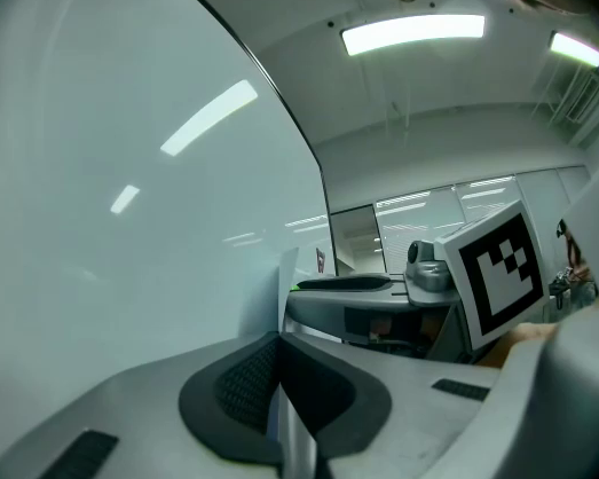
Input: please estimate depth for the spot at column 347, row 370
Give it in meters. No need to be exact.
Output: 0.06 m.
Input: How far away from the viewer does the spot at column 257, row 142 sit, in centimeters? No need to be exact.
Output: 17 cm.
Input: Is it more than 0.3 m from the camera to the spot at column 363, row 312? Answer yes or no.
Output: No.
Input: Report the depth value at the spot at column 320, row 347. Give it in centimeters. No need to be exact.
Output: 8 cm.
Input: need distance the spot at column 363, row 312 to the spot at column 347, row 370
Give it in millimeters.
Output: 57 mm.
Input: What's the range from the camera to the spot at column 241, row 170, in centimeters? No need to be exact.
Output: 13 cm.
